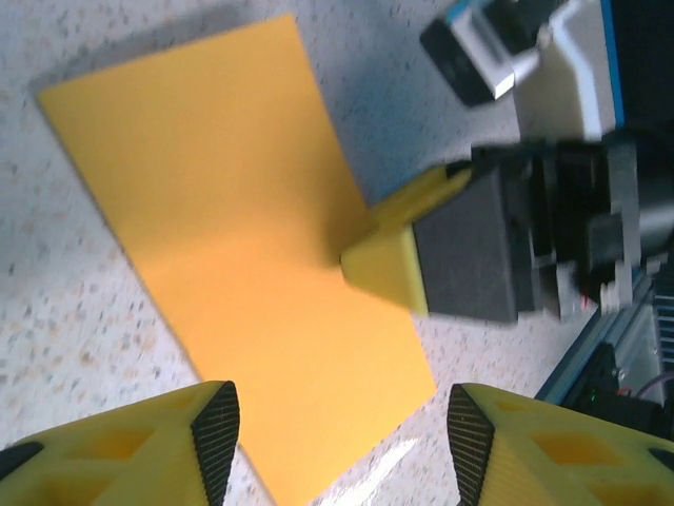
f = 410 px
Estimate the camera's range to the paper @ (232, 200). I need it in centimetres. 17.1cm
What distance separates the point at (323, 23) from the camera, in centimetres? 21.1cm
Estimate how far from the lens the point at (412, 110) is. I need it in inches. 10.1in
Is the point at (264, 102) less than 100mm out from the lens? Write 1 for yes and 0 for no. 0
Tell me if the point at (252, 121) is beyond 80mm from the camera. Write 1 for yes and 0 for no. 1
